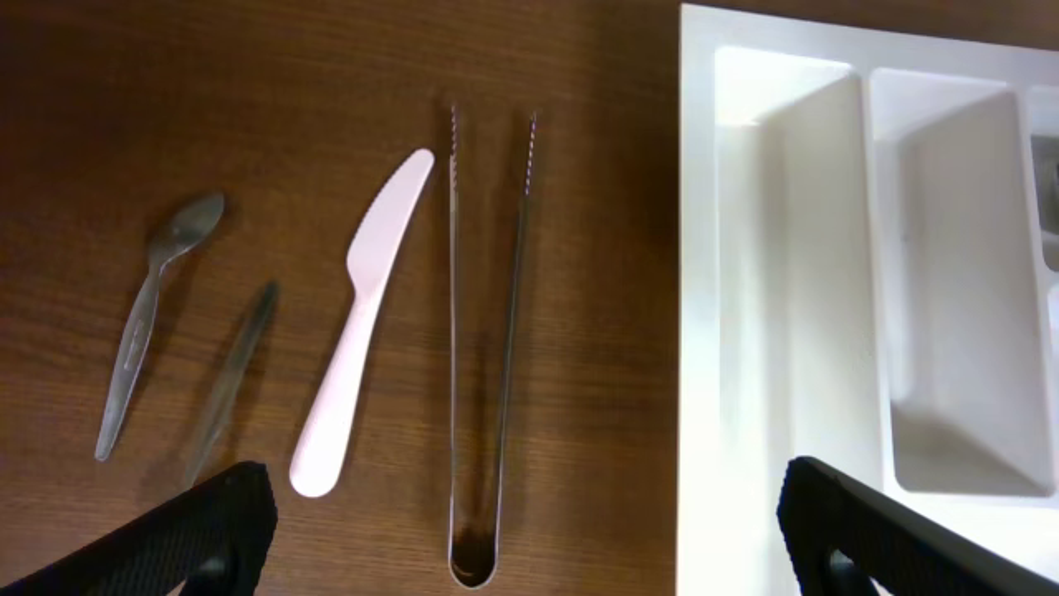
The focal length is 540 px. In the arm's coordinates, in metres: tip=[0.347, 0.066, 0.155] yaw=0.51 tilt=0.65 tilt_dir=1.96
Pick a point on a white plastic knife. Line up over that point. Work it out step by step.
White plastic knife: at (376, 240)
Where the gripper would land: (495, 434)
Gap right in the picture ≈ -0.060 m
Gap up in the picture ≈ 0.092 m
Picture right, in the arm's axes = (cos(yaw), sin(yaw)) = (cos(0.51), sin(0.51)) = (0.873, 0.488)
Picture up, in the arm's axes = (-sin(yaw), cos(yaw)) = (-0.488, 0.873)
Move = gap right × picture right + gap up × picture up = -0.060 × (0.873, 0.488) + 0.092 × (-0.488, 0.873) = (-0.097, 0.051) m
Goal = tip + move = (0.347, 0.066) + (-0.097, 0.051) = (0.250, 0.117) m
Distance to move = √((-0.097)² + 0.051²) = 0.110 m
Lined up before moving (within 0.02 m)? 0.110 ≥ 0.02, so no
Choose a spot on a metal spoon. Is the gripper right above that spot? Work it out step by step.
Metal spoon: at (192, 222)
Where the gripper would land: (495, 434)
Gap right in the picture ≈ -0.147 m
Gap up in the picture ≈ 0.098 m
Picture right, in the arm's axes = (cos(yaw), sin(yaw)) = (cos(0.51), sin(0.51)) = (0.873, 0.488)
Picture up, in the arm's axes = (-sin(yaw), cos(yaw)) = (-0.488, 0.873)
Move = gap right × picture right + gap up × picture up = -0.147 × (0.873, 0.488) + 0.098 × (-0.488, 0.873) = (-0.176, 0.014) m
Goal = tip + move = (0.347, 0.066) + (-0.176, 0.014) = (0.171, 0.080) m
Distance to move = √((-0.176)² + 0.014²) = 0.177 m
Lined up (within 0.02 m)? 0.177 ≥ 0.02, so no
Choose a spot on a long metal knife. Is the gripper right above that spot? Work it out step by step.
Long metal knife: at (215, 414)
Where the gripper would land: (495, 434)
Gap right in the picture ≈ -0.127 m
Gap up in the picture ≈ 0.008 m
Picture right, in the arm's axes = (cos(yaw), sin(yaw)) = (cos(0.51), sin(0.51)) = (0.873, 0.488)
Picture up, in the arm's axes = (-sin(yaw), cos(yaw)) = (-0.488, 0.873)
Move = gap right × picture right + gap up × picture up = -0.127 × (0.873, 0.488) + 0.008 × (-0.488, 0.873) = (-0.115, -0.055) m
Goal = tip + move = (0.347, 0.066) + (-0.115, -0.055) = (0.232, 0.011) m
Distance to move = √((-0.115)² + (-0.055)²) = 0.127 m
Lined up (within 0.02 m)? 0.127 ≥ 0.02, so no
